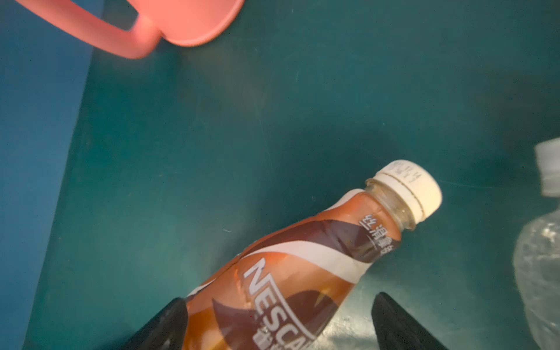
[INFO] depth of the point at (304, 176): 14.0 centimetres
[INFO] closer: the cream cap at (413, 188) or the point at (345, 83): the cream cap at (413, 188)
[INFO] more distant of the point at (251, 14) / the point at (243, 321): the point at (251, 14)
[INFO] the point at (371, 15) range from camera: 12.9 centimetres
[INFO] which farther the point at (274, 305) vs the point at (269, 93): the point at (269, 93)
